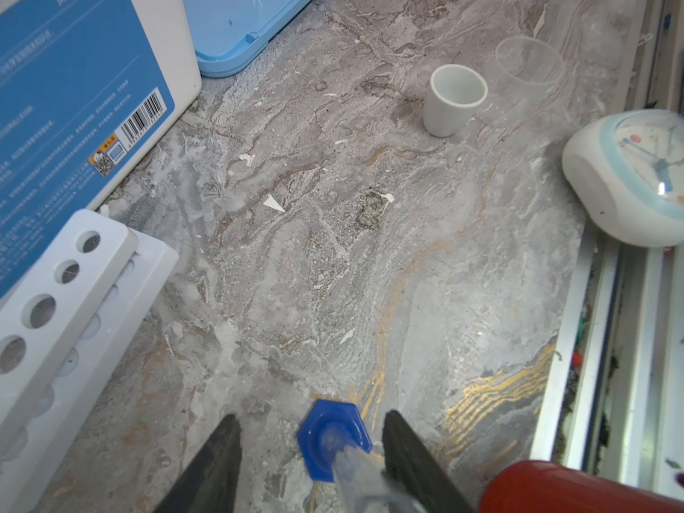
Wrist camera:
Which of the two, the point at (507, 250) or the blue-topped bottle located at (330, 439), is further from the camera? Answer in a sentence.
My answer is the point at (507, 250).
Give the depth of the point at (18, 246) relative to the camera. Answer in inches. Tell me briefly.
Close to 6.2 inches.
What's the range from the camera to the point at (240, 124), in inches? Tell me briefly.
About 10.0 inches.
